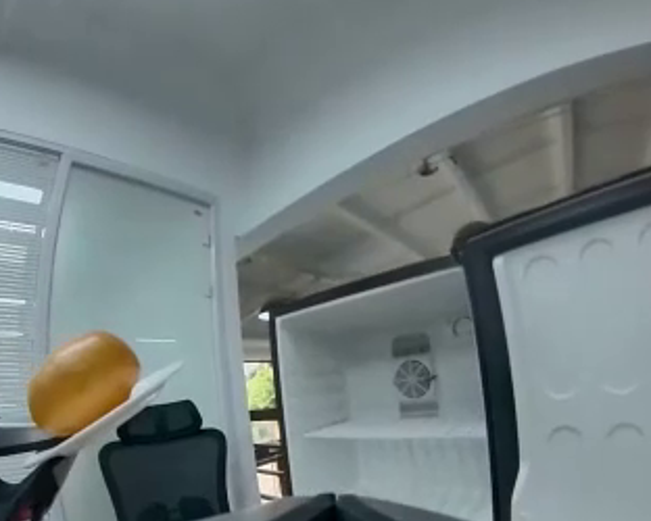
camera distance point column 472, row 165 minus point column 627, row 267 (feet)	11
